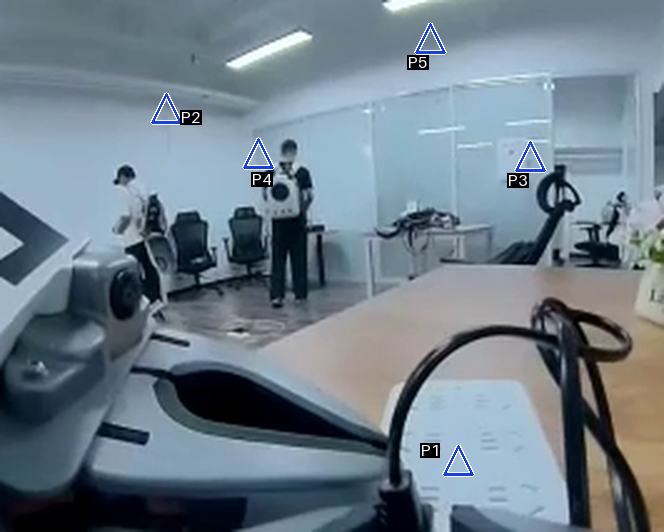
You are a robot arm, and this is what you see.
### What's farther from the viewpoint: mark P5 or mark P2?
mark P2

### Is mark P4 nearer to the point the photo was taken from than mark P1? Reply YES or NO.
NO

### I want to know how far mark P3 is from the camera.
approx. 3.69m

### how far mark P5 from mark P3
approx. 1.81m

